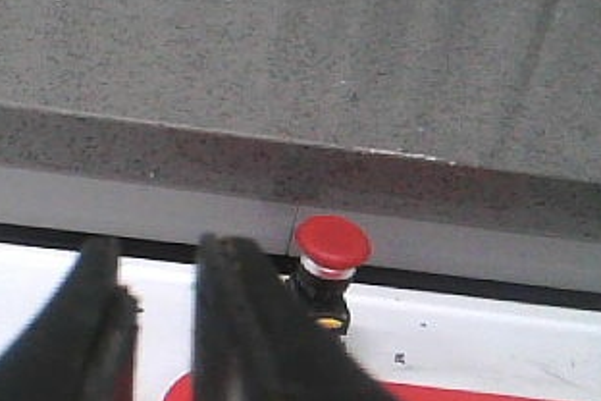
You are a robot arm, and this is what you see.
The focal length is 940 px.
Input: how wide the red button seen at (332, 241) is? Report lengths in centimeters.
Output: 3.8 centimeters
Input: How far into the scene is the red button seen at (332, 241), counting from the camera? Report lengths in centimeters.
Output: 48.5 centimeters
